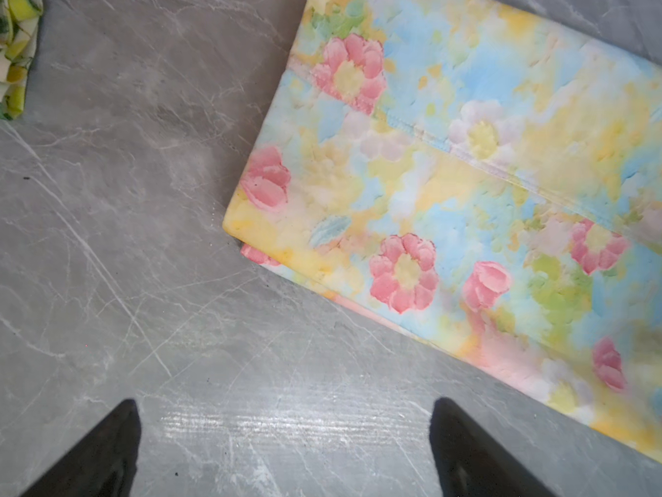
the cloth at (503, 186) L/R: Right.
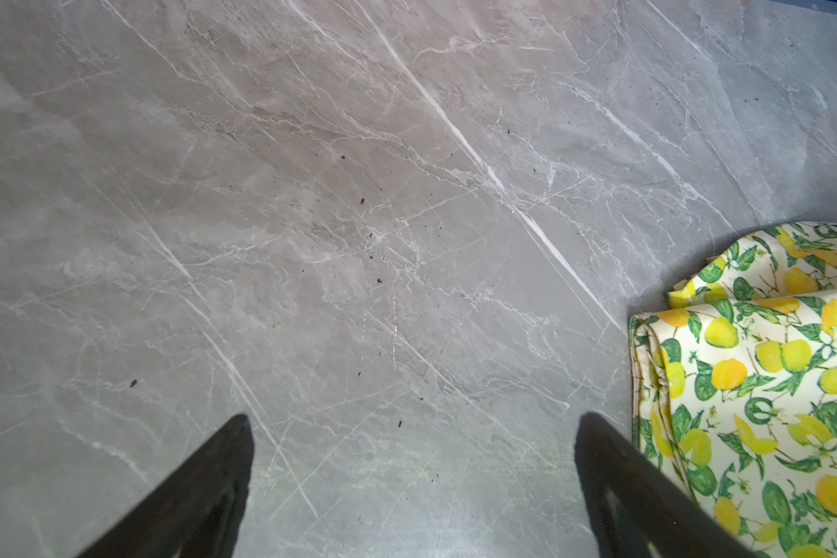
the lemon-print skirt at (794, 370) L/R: Right.
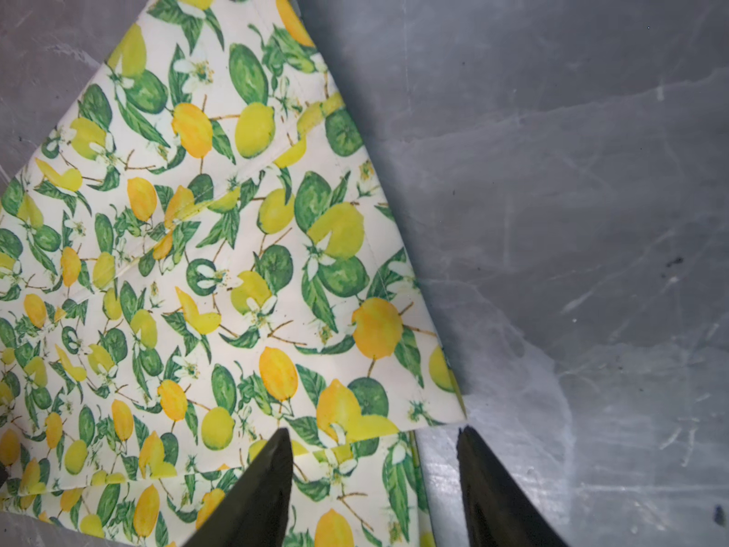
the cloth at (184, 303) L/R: Left.
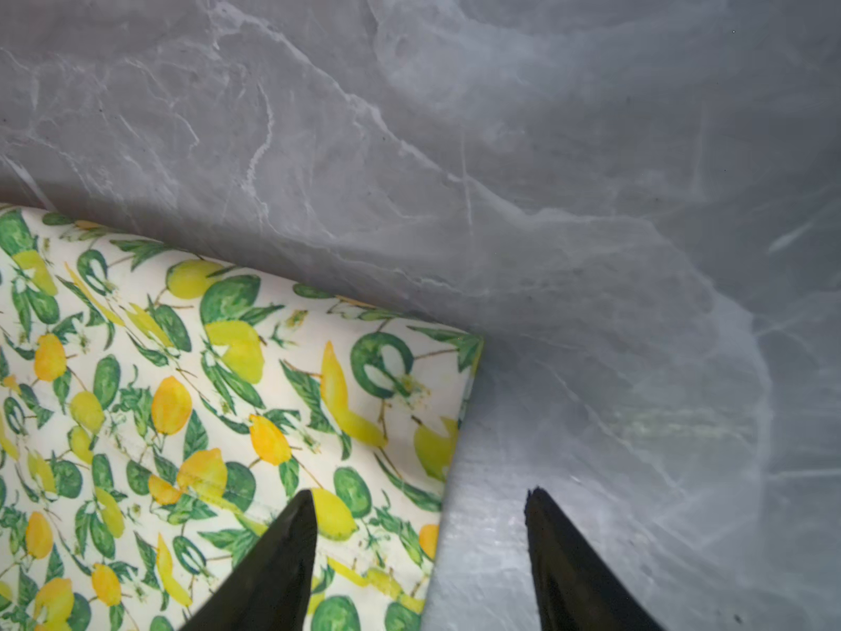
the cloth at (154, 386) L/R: Left.
